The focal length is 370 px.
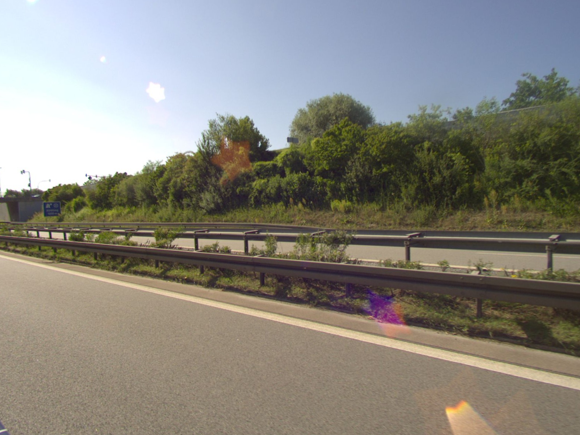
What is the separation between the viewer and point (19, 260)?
14.4m

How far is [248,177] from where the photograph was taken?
33.7 metres

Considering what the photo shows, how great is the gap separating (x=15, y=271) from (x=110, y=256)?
2872mm

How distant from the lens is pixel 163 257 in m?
9.17

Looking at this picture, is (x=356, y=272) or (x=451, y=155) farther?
(x=451, y=155)

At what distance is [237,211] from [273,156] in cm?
817

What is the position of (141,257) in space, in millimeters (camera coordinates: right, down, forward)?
(-4039, 1060, 9712)

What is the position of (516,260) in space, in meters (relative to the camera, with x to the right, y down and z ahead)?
(5.02, 0.94, 8.62)

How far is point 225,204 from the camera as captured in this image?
110ft

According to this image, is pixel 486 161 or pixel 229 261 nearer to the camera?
pixel 229 261

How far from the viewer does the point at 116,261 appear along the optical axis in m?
11.9

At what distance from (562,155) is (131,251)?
21.3 metres

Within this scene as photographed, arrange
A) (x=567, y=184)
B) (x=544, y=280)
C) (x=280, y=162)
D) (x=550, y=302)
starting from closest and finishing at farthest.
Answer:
(x=550, y=302) → (x=544, y=280) → (x=567, y=184) → (x=280, y=162)

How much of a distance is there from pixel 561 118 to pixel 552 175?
11.6ft

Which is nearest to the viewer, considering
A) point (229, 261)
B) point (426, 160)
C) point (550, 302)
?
point (550, 302)

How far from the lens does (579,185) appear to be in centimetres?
1898

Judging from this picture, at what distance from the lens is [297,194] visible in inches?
1121

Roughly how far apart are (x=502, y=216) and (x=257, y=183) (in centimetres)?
1878

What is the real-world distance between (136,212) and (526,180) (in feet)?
130

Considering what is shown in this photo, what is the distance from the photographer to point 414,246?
7.00 meters

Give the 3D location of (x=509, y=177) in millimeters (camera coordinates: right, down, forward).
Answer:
(11859, -2121, 20906)

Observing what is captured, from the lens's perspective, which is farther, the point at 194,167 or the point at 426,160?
the point at 194,167

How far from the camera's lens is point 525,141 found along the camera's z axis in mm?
21065
